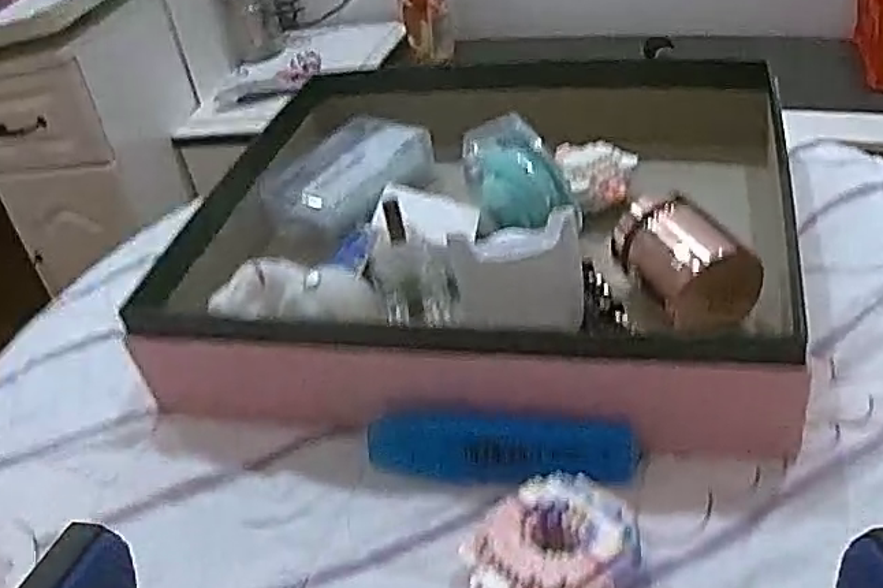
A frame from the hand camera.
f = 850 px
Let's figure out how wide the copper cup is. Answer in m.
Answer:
Approximately 0.041 metres
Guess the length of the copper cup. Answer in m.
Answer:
Approximately 0.067 metres
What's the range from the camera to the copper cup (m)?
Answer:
Approximately 0.335 metres
